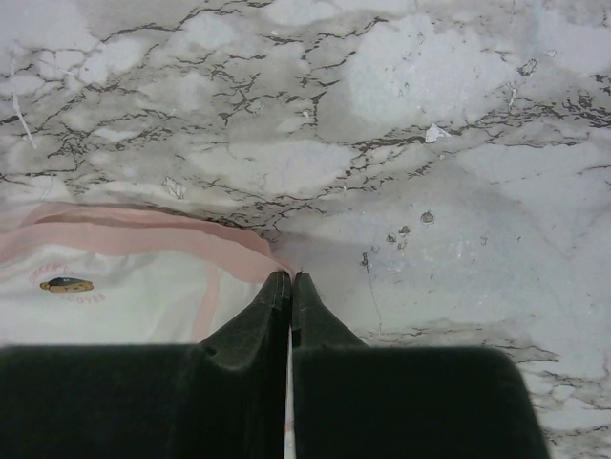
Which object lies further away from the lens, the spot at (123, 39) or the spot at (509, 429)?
spot at (123, 39)

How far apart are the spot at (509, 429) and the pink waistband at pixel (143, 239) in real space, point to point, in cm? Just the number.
18.4

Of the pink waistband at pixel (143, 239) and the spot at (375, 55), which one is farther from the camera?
pink waistband at pixel (143, 239)

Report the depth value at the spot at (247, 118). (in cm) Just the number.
16.8

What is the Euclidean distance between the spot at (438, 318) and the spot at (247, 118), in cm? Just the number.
13.4

